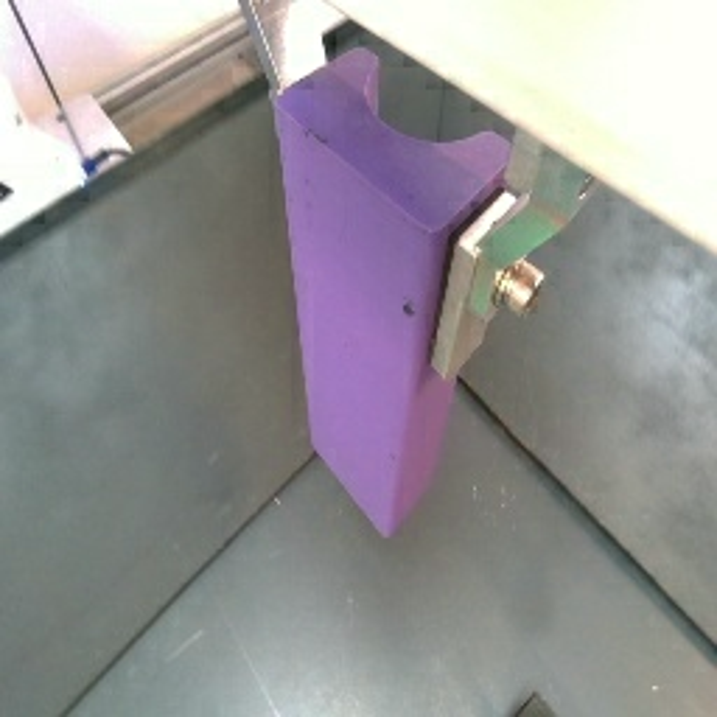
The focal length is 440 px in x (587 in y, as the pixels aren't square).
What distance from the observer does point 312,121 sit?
0.129 metres

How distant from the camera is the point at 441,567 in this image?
343 mm

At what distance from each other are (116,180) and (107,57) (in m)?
0.568

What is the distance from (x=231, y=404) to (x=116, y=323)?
0.092m

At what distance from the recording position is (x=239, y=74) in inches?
33.29

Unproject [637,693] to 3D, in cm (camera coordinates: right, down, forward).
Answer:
(20.0, 17.3, 30.3)

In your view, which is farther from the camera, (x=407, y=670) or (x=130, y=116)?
(x=130, y=116)

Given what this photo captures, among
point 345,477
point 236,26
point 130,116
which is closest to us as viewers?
point 345,477

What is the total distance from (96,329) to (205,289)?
7.5 centimetres

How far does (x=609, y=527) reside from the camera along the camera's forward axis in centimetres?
34.0

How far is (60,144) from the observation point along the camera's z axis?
0.451m

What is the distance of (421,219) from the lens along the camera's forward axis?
0.371 ft

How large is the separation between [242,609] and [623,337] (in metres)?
0.332

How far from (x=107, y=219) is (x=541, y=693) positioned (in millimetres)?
387

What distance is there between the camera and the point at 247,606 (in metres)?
0.334

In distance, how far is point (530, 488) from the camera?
0.368 meters

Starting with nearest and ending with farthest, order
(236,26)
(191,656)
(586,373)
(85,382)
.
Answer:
(85,382)
(191,656)
(586,373)
(236,26)

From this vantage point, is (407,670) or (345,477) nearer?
(345,477)

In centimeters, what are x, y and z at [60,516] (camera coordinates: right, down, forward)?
(-19.5, 7.8, 29.1)

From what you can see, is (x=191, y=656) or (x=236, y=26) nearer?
(x=191, y=656)

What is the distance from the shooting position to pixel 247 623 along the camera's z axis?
33.0cm

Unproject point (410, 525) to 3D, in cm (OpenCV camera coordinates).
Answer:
(4.9, 10.0, 35.8)

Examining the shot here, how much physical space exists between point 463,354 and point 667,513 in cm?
27.6
